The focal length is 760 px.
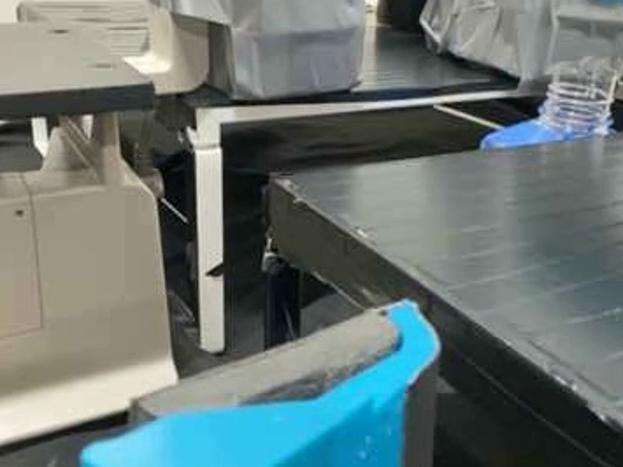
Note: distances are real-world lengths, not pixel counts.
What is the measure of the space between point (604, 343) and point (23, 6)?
0.774m

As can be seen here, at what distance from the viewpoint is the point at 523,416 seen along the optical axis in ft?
0.621

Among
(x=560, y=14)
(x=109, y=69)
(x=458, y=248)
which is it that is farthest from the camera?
(x=560, y=14)

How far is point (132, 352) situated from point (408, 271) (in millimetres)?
234

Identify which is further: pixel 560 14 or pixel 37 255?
pixel 560 14

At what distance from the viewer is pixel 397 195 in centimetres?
29.1

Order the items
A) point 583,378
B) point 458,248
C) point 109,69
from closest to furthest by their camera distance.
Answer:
1. point 583,378
2. point 458,248
3. point 109,69

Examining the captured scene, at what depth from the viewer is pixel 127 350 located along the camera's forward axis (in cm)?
41.9

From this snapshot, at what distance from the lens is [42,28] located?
1.492 feet

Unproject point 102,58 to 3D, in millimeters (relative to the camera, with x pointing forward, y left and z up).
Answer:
(383, 104, 87)

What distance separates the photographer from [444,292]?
0.218 m

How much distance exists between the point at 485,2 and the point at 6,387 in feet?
1.226

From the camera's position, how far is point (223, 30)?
40.8cm

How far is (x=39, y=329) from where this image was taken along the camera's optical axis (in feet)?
1.285

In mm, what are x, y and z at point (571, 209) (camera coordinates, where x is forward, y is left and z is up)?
(282, -96, 9)

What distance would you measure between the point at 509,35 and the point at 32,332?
336 millimetres

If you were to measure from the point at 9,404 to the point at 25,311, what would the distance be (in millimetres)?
50

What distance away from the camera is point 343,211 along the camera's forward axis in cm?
27.5

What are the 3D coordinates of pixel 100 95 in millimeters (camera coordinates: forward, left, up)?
(332, 91, 60)

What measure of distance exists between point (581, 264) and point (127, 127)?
12.25 inches

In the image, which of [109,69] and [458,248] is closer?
[458,248]

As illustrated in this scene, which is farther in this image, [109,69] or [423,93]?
[423,93]

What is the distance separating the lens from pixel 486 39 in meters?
0.512
